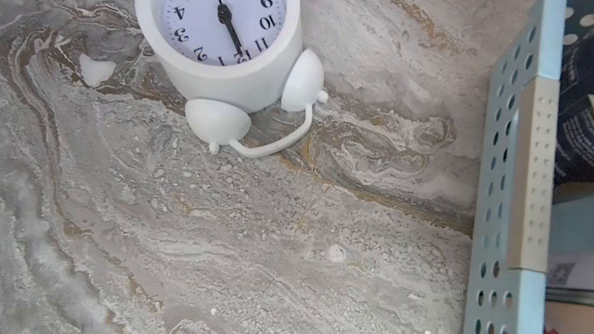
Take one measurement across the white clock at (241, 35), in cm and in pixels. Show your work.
Physical size ≈ 7.8 cm
Edges: (167, 73), (299, 6)
Size in the image = √((299 - 167)² + (73 - 6)²) = 148 px
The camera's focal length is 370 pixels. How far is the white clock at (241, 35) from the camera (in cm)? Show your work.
Distance = focal length × physical size / size in the image = 370 × 7.8 / 148 = 19.5 cm
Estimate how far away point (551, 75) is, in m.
0.159
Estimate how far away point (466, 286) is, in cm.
22.5
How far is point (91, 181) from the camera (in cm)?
21.1
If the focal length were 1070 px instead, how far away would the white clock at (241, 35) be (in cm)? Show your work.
Distance = focal length × physical size / size in the image = 1070 × 7.8 / 148 = 56.4 cm
